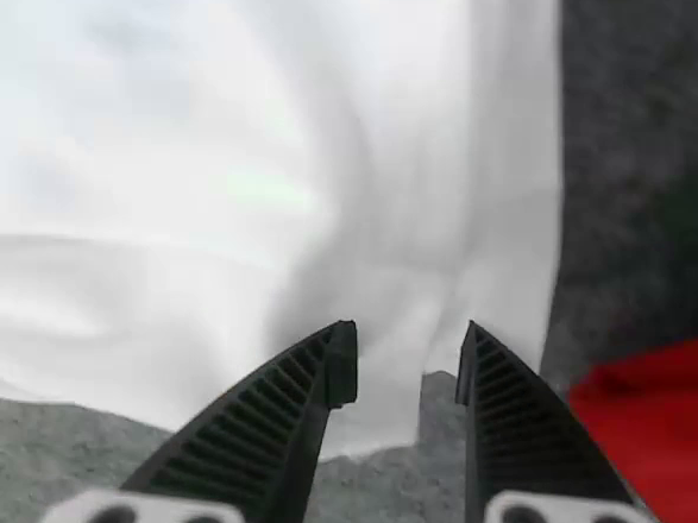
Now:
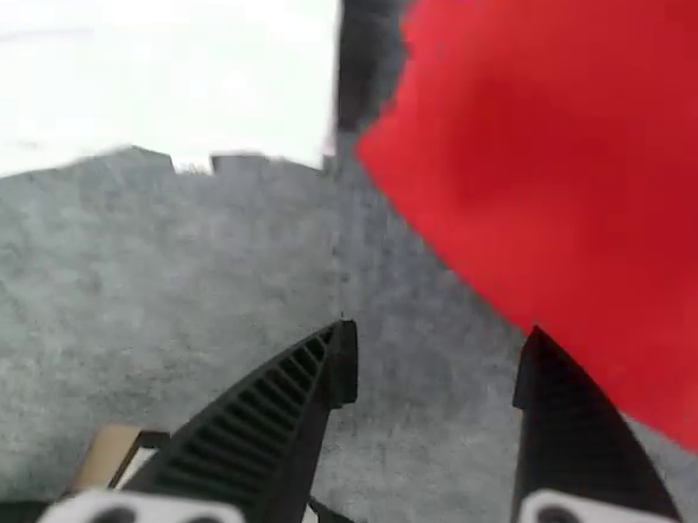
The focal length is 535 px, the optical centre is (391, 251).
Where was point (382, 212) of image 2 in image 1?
hidden
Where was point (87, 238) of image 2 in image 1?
hidden
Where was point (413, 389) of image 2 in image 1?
out of view
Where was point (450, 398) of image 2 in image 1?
out of view
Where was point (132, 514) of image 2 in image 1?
on the gripper
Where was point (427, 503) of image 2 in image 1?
out of view
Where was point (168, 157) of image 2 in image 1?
hidden
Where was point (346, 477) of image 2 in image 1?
out of view
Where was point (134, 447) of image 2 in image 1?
out of view
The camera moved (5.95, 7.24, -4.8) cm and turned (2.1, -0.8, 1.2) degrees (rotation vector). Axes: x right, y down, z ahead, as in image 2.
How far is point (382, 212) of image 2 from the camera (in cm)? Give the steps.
Same point in image 1: hidden, so can't triangulate
Depth: about 20.3 cm
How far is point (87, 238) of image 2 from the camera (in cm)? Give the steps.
Same point in image 1: hidden, so can't triangulate
Depth: about 21.5 cm
